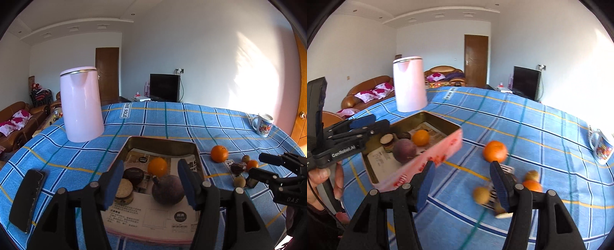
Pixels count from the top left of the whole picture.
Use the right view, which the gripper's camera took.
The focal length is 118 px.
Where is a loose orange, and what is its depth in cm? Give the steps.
Position in the image: (495, 151)
Edges: (482, 151), (507, 152)
Size in the image = sqrt((507 - 482)**2 + (152 - 151)**2) = 25 px
Real size ~ 4.8 cm
Depth = focal length * real size / size in the image = 118 * 4.8 / 25 = 22.7 cm
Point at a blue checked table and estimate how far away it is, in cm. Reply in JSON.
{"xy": [547, 135], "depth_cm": 29.3}
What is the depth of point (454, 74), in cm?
333.7
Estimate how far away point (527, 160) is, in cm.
21.9
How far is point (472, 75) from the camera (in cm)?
401.8
